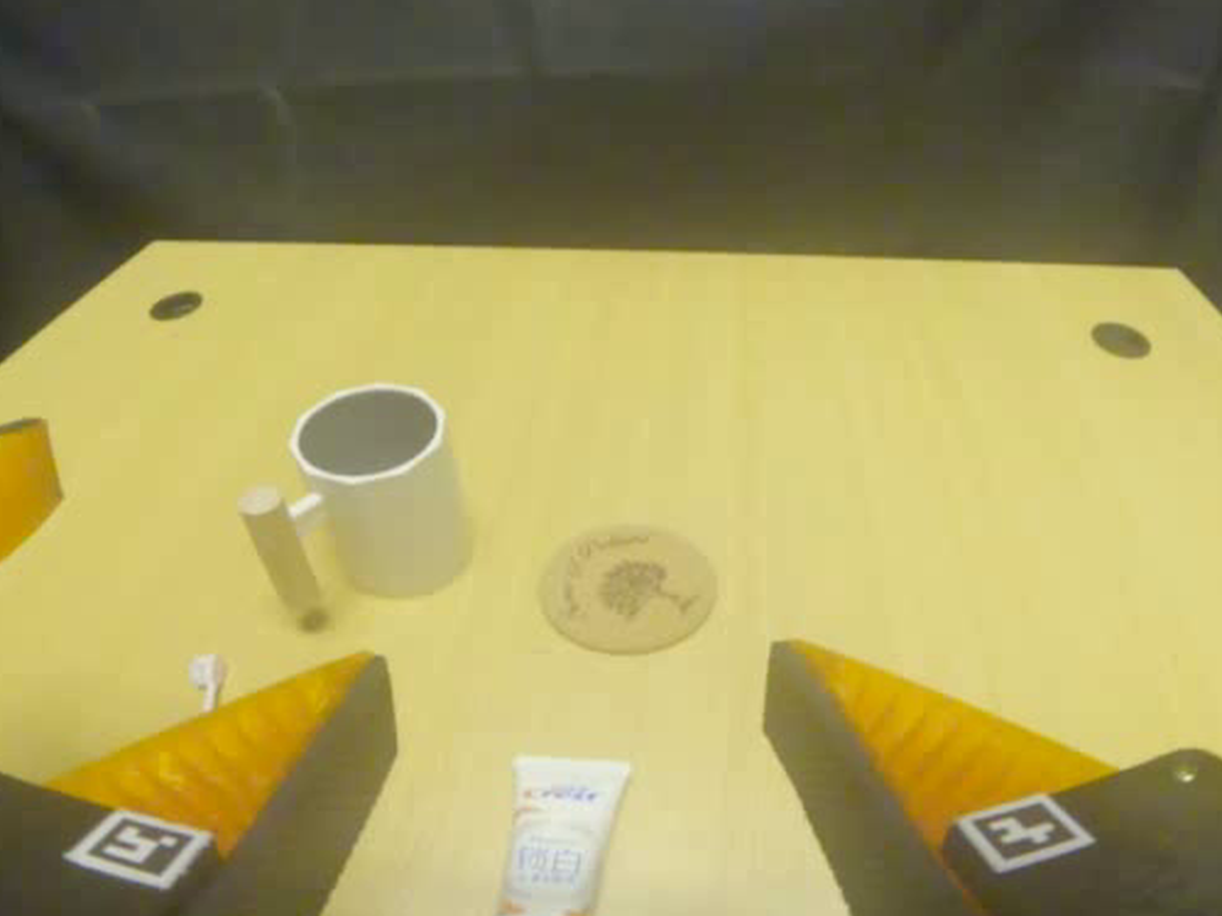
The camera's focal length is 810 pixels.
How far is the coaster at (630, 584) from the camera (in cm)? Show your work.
Actual size ≈ 7.9 cm
Opposite edges: (542, 589), (716, 589)
Size in pixels = 716 - 542 = 174 px
Depth = focal length · actual size / size in pixels = 810 · 7.9 / 174 = 36.8 cm
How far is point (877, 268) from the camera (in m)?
0.634
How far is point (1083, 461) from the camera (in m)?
0.388
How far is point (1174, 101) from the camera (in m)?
0.523
